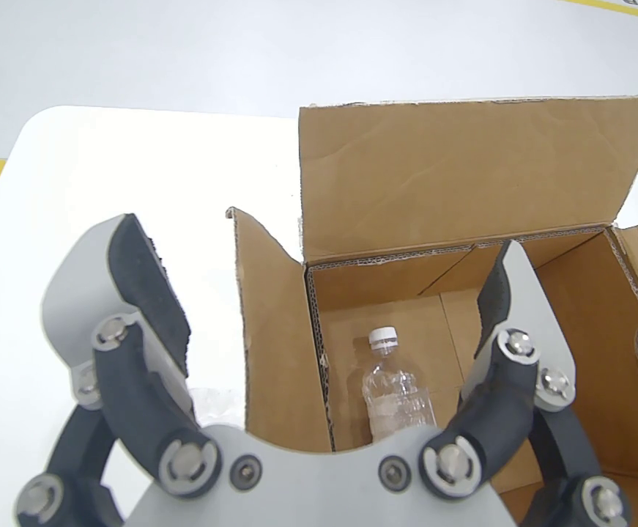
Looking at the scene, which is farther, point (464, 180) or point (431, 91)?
point (431, 91)

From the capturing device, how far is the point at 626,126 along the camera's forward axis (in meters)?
0.261

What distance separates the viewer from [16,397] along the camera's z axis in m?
0.366

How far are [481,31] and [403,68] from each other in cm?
59.1

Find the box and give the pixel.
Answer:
(476,180)

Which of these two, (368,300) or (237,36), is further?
(237,36)

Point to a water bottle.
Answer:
[395,393]

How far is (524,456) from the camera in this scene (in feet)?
1.312

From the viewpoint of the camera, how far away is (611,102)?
0.245 m

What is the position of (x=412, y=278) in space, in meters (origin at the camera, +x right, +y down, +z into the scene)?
(0.095, 0.015, 0.358)

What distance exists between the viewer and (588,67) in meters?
1.663

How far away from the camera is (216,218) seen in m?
0.460

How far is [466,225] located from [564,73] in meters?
1.964

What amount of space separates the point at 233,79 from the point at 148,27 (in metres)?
0.473

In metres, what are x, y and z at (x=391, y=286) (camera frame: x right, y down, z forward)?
(0.077, 0.024, 0.376)

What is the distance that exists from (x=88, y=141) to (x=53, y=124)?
0.066 m

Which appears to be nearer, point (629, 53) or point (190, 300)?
point (190, 300)

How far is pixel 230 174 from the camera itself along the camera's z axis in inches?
19.07

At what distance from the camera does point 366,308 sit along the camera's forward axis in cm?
43.4
